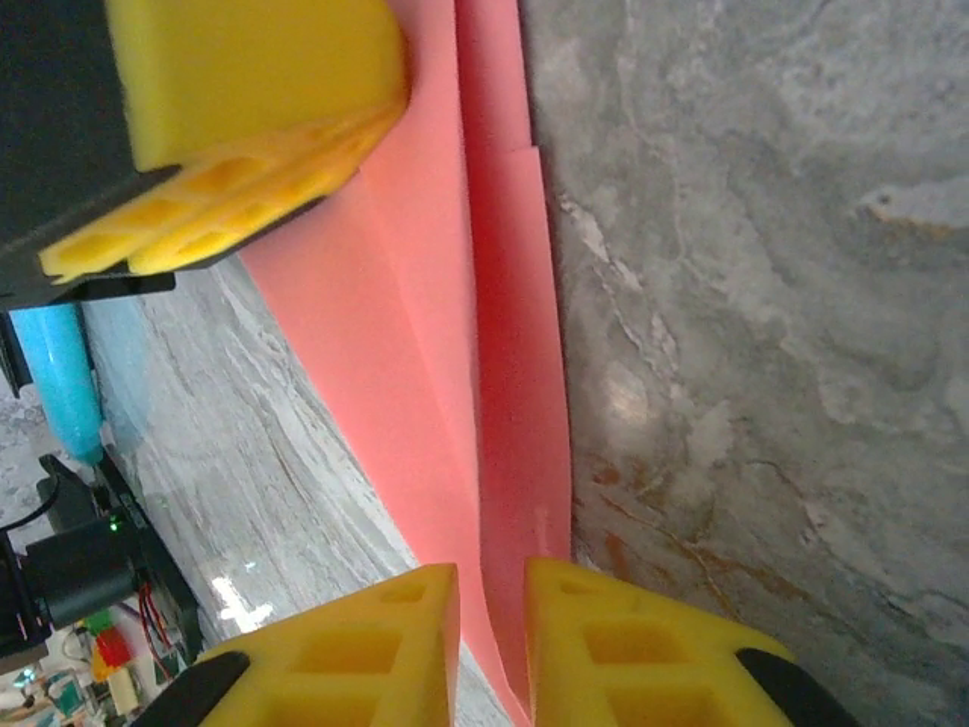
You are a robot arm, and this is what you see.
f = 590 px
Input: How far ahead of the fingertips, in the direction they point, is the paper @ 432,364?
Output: That'd be 34 mm.
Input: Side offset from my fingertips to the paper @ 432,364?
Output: From here, 11 mm to the left.
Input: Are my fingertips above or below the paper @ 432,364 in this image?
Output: The fingertips appear below the paper @ 432,364 in the image.
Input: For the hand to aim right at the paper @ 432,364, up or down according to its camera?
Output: It has to go up to point at the paper @ 432,364.
